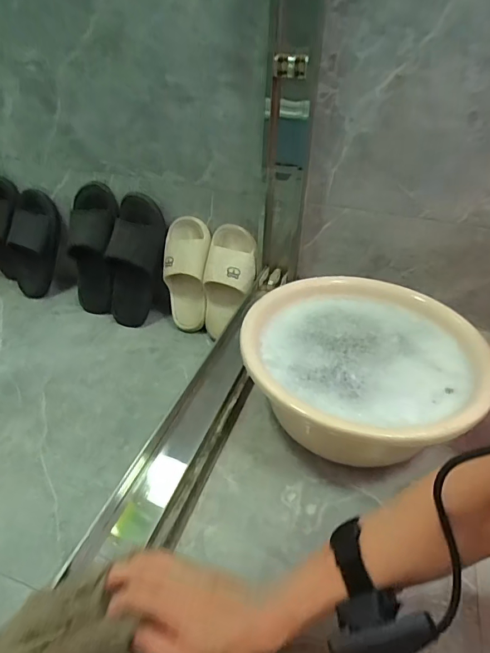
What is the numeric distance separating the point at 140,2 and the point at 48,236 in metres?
0.503

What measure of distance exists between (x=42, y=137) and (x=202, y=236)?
1.300 ft

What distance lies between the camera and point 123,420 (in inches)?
27.85

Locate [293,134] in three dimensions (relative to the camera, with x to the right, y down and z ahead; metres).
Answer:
(0.081, -0.322, 0.721)

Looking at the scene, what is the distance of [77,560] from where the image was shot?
0.397 meters

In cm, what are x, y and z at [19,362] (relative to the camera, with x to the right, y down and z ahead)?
(-43.4, 7.0, 83.1)

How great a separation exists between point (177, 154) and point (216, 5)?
0.236 m

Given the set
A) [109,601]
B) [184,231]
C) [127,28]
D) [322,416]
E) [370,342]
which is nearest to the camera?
[109,601]

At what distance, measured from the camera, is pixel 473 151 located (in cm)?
63.3

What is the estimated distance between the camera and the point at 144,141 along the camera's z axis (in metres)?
0.801

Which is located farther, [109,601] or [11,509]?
[11,509]

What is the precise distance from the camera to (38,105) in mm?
848

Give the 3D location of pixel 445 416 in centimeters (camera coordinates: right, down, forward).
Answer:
(21.7, 9.8, 46.8)

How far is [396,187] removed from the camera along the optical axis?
27.45 inches

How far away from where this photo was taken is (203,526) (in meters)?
0.462

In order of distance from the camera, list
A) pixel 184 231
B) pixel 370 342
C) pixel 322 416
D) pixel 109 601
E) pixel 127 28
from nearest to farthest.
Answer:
pixel 109 601 → pixel 322 416 → pixel 370 342 → pixel 127 28 → pixel 184 231

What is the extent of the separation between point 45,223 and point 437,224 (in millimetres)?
797

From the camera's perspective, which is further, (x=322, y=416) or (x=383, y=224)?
(x=383, y=224)

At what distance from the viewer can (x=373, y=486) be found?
507 mm

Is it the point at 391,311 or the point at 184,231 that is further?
the point at 184,231

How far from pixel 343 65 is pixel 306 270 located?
13.37 inches

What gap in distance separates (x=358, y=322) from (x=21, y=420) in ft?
1.857

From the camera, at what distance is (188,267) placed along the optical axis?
0.828 metres
